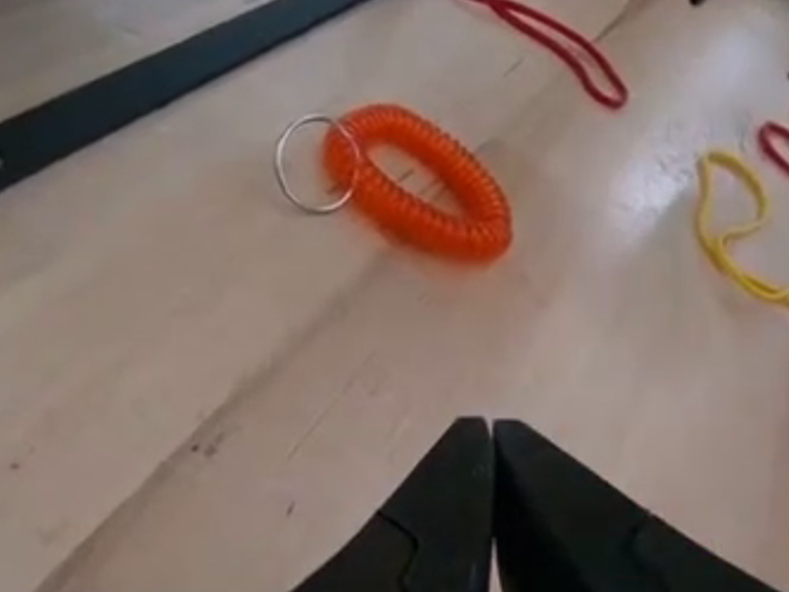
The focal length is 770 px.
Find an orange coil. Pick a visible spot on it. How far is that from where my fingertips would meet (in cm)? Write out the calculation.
Where the fingertips would meet: pixel (496, 460), depth ≈ 11.0 cm
Orange coil: pixel (469, 236), depth ≈ 21.0 cm
Ahead = object depth - fingertip depth = 21.0 - 11.0 = 10.0 cm
Right of the fingertips ≈ 0.2 cm
Down from the fingertips ≈ -4.3 cm
Straight-line distance = √(ahead² + right² + down²) = √(10.0² + 0.2² + (-4.3)²) = 10.9 cm
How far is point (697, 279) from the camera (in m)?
0.258
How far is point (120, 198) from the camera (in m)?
0.178
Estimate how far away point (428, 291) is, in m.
0.202
